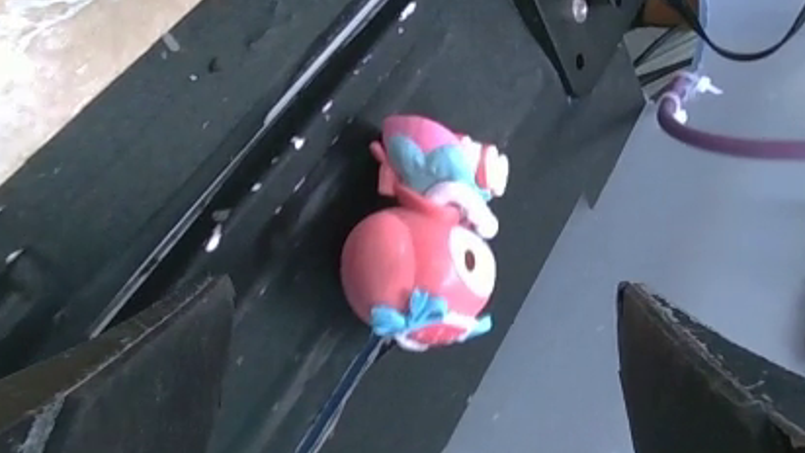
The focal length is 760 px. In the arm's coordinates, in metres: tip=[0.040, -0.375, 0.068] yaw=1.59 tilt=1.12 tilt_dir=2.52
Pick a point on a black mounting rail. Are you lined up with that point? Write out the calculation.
Black mounting rail: at (120, 190)
Going straight down, the gripper lands at: (244, 269)
Gap right in the picture ~ -0.027 m
Gap up in the picture ~ 0.020 m
Picture right, in the arm's axes = (cos(yaw), sin(yaw)) = (cos(1.59), sin(1.59)) = (-0.019, 1.000)
Picture up, in the arm's axes = (-sin(yaw), cos(yaw)) = (-1.000, -0.019)
Move = gap right * picture right + gap up * picture up = -0.027 * (-0.019, 1.000) + 0.020 * (-1.000, -0.019) = (-0.019, -0.027) m
Target = tip + move = (0.040, -0.375) + (-0.019, -0.027) = (0.021, -0.402) m
Length of the move = sqrt((-0.019)**2 + (-0.027)**2) = 0.033 m
Lined up (within 0.02 m)? 0.033 >= 0.02, so no
